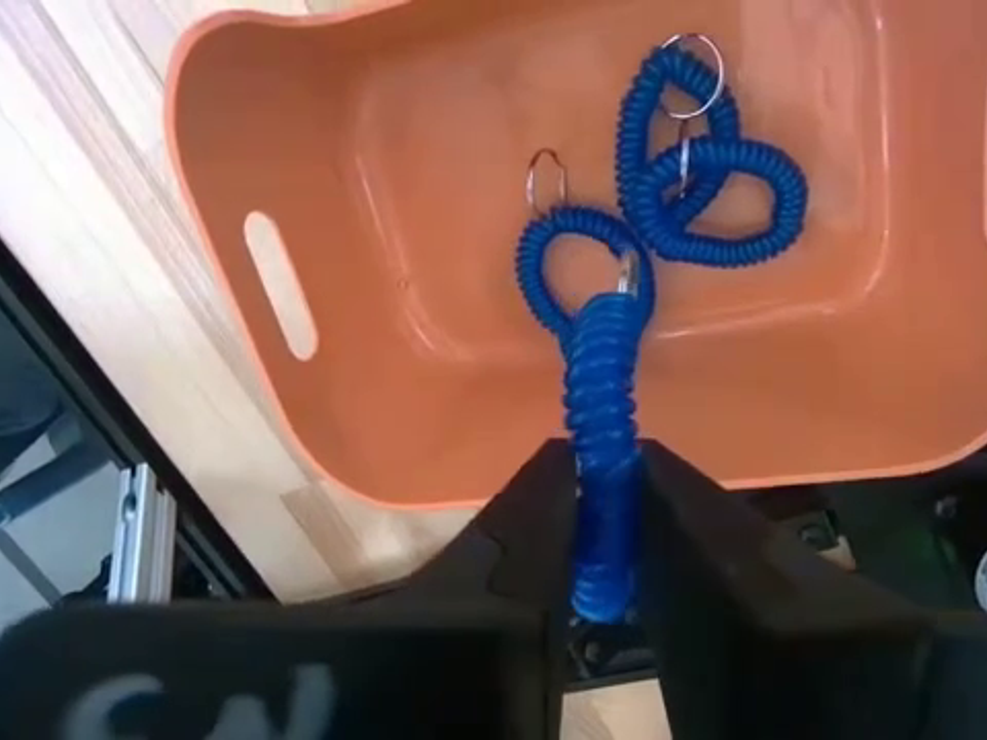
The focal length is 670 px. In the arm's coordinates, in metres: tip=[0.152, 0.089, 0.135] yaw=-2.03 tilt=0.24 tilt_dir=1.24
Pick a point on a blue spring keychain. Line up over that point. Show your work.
Blue spring keychain: pixel (593, 371)
Where the gripper would land: (606, 483)
Offset right in the picture ~ -0.003 m
Offset up in the picture ~ 0.020 m
Picture right, in the arm's axes = (cos(yaw), sin(yaw)) = (cos(-2.03), sin(-2.03)) = (-0.443, -0.896)
Picture up, in the arm's axes = (-sin(yaw), cos(yaw)) = (0.896, -0.443)
Move = offset right * picture right + offset up * picture up = -0.003 * (-0.443, -0.896) + 0.020 * (0.896, -0.443) = (0.019, -0.006) m
New position = tip + move = (0.152, 0.089) + (0.019, -0.006) = (0.171, 0.083) m
Length of the move = sqrt(0.019**2 + (-0.006)**2) = 0.01992 m
Lined up before moving (within 0.02 m)? 0.01992 < 0.02, so yes
